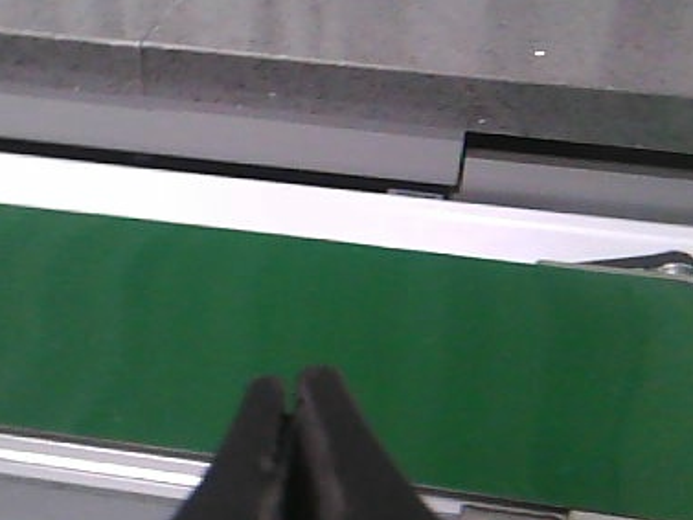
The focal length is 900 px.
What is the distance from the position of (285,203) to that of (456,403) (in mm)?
285

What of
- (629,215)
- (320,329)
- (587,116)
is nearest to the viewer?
(320,329)

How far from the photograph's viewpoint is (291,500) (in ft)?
0.29

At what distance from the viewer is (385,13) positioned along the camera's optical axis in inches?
26.53

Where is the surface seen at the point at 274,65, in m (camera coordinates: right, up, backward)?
(-0.047, 0.129, -0.590)

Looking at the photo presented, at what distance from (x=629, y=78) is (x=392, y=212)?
0.17 metres

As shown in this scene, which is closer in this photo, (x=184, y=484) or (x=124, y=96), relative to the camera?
(x=184, y=484)

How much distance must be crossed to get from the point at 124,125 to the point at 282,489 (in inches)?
22.99

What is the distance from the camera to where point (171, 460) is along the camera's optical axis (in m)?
0.33

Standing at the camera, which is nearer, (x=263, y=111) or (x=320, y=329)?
(x=320, y=329)

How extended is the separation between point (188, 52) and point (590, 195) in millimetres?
291

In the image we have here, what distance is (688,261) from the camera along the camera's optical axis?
0.46 meters

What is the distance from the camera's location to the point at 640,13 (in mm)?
706

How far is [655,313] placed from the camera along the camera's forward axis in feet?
1.39

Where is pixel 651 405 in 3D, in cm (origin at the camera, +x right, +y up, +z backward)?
(11.9, -5.6, -37.3)

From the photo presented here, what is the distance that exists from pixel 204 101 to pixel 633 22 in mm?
326

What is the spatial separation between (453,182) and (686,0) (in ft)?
0.89

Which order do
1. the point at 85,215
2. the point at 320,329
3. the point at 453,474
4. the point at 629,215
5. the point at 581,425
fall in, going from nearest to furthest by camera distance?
the point at 453,474
the point at 581,425
the point at 320,329
the point at 85,215
the point at 629,215

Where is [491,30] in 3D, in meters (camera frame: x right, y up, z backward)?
(0.105, 0.166, -0.655)

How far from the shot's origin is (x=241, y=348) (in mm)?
384

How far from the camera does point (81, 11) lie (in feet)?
2.11

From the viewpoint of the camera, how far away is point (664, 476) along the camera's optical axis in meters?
0.34

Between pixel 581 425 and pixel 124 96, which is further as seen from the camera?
pixel 124 96
